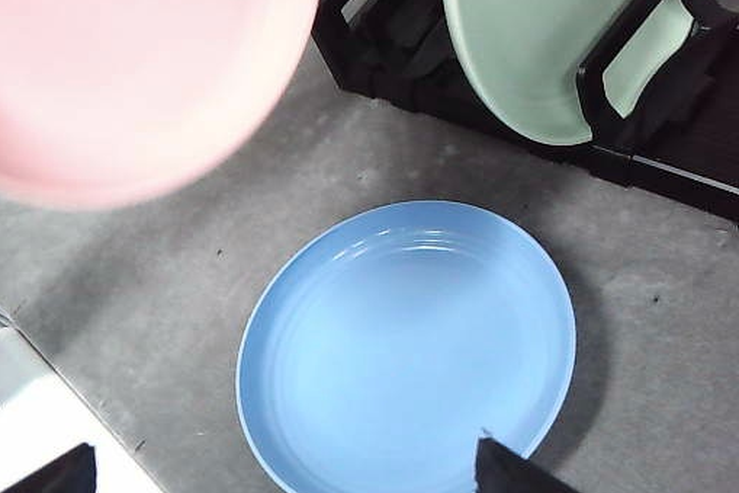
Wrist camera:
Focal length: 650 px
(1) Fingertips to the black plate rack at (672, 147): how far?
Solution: About 348 millimetres straight-line.
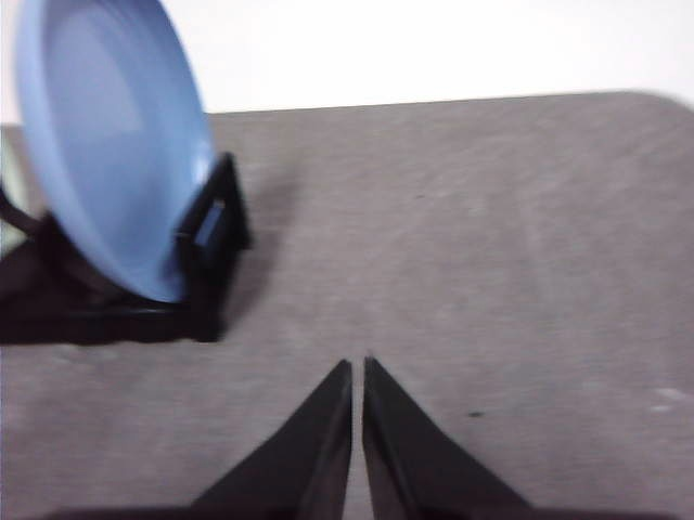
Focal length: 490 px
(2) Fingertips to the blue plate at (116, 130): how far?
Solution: About 252 millimetres straight-line.
